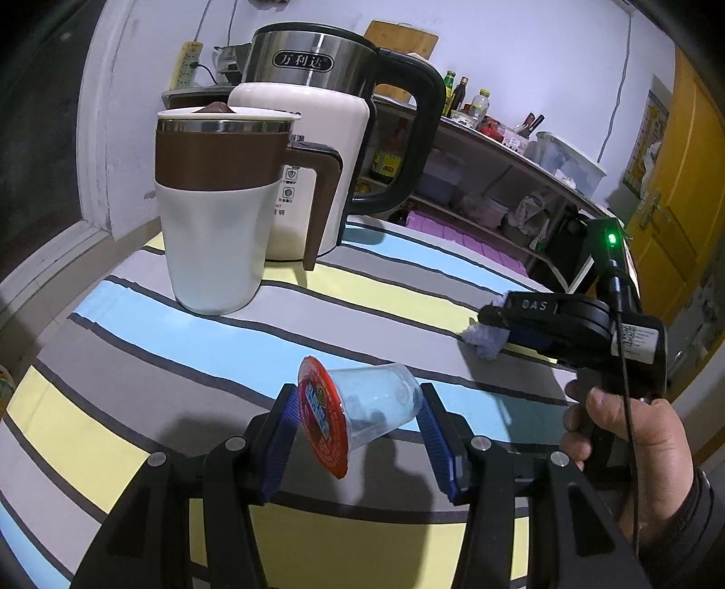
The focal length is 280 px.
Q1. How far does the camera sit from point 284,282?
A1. 21.5cm

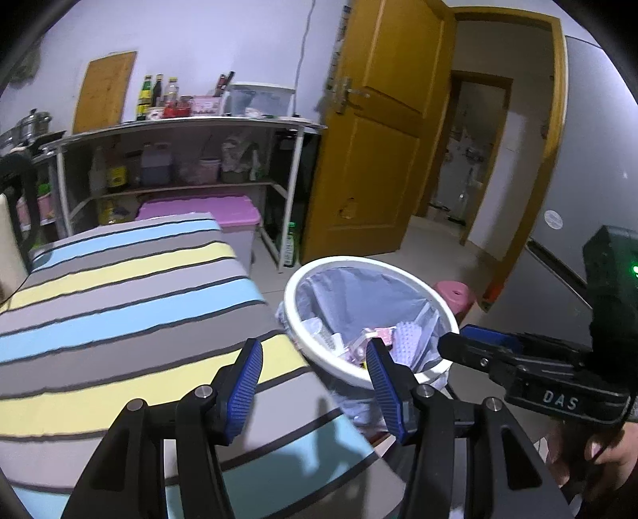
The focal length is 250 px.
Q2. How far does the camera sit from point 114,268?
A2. 25.2cm

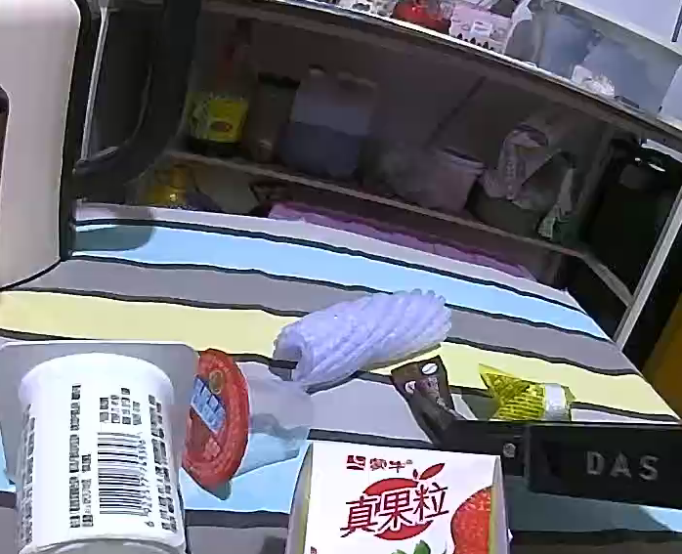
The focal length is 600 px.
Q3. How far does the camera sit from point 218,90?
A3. 109.0cm

